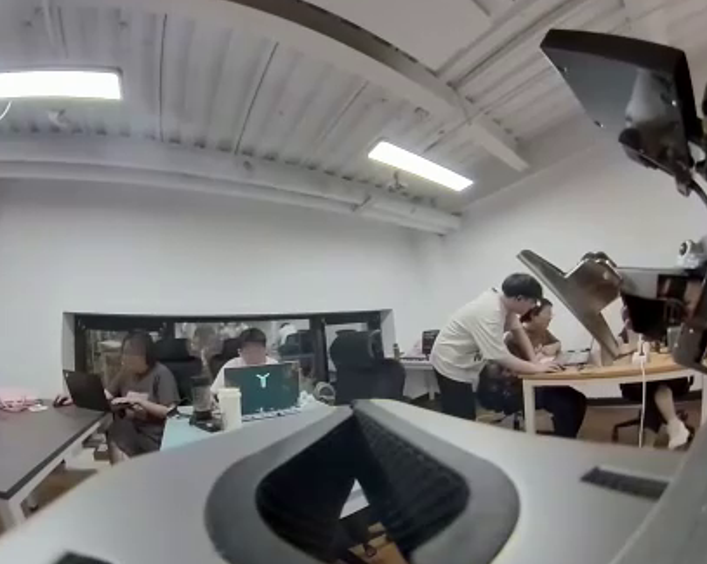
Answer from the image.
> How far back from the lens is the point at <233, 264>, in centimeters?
242.9 cm
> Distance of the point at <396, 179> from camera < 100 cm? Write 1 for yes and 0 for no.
0
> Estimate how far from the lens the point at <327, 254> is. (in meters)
3.062 m
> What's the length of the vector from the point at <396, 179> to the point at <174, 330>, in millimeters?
2576 mm
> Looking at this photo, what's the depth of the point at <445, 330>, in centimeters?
175.0 cm
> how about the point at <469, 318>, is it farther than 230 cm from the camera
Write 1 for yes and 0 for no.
0
